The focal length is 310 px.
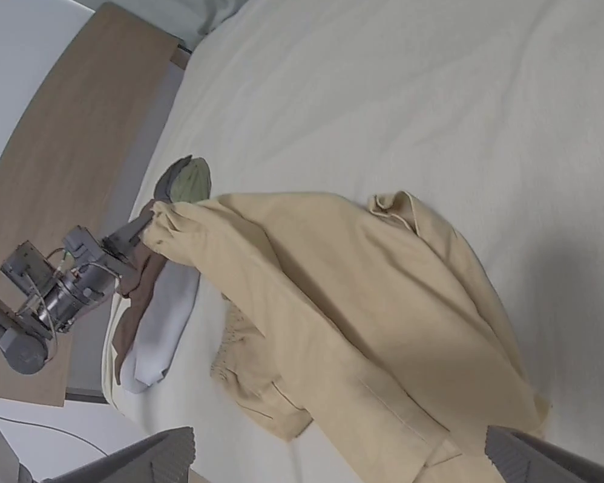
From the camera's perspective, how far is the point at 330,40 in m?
0.50

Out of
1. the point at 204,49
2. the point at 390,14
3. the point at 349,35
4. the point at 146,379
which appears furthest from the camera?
the point at 204,49

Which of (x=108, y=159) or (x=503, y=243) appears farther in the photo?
(x=108, y=159)

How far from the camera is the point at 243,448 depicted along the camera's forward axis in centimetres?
33.5

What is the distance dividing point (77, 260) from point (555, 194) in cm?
50.9

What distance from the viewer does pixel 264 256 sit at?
288mm

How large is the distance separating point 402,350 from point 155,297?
20.27 inches

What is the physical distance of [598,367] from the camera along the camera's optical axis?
13.5 cm

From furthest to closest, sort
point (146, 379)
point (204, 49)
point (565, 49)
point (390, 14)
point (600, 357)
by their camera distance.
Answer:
point (204, 49) > point (146, 379) > point (390, 14) > point (565, 49) > point (600, 357)

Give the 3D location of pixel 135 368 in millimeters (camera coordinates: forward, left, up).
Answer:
(557, 335, -241)

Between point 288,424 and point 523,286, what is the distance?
258mm

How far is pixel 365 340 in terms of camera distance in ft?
0.68

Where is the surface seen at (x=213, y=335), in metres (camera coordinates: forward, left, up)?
(0.451, 0.134, -0.138)

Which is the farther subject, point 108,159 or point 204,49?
point 204,49

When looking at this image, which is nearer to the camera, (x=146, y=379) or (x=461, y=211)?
(x=461, y=211)

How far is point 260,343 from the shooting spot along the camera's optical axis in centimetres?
35.9

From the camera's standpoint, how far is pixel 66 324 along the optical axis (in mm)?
368

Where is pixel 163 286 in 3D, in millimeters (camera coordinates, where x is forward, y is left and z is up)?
(560, 258, -80)

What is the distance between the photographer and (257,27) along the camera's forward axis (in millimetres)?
818

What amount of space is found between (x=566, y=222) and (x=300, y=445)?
1.027ft

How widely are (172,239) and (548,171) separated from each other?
15.15 inches

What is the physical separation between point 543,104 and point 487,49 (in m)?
0.10

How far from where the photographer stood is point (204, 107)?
834mm
